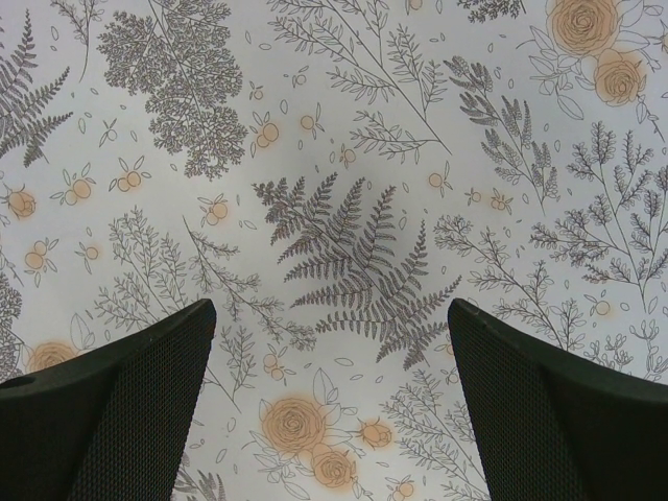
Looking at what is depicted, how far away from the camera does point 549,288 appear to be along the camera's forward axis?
26.0cm

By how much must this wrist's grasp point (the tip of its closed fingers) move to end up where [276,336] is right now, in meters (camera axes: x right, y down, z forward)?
(-0.038, 0.035, 0.125)

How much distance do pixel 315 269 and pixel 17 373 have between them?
0.226m

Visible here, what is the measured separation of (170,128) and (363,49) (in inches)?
5.20

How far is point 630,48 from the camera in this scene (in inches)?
9.55

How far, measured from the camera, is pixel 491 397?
4.30 inches

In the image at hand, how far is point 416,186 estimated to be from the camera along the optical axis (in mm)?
258

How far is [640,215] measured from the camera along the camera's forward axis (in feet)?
0.828

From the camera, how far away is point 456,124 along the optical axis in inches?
9.96

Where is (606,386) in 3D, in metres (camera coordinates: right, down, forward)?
(0.049, 0.023, 0.072)

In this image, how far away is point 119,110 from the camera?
263mm

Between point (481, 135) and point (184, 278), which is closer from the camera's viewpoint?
point (481, 135)

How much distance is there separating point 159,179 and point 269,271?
0.094 meters

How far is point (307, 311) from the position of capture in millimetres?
271

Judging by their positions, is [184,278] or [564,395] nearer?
[564,395]

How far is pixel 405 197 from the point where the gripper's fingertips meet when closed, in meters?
0.132

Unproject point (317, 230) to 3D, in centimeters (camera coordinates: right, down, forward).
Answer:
(-1.1, -1.6, 26.5)

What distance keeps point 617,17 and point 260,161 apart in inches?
9.10

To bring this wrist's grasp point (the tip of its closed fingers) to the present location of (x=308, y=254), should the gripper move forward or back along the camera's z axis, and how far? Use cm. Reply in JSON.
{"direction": "forward", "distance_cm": 11.7}

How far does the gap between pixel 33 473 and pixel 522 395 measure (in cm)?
9.3

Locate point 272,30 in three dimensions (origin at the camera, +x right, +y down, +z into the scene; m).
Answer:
(-0.038, -0.139, 0.253)

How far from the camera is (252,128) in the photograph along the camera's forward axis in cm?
26.0

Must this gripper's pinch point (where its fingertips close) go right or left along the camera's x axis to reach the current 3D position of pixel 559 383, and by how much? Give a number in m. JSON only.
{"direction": "right", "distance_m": 0.044}

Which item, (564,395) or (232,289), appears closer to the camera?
(564,395)

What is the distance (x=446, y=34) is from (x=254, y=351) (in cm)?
23.5
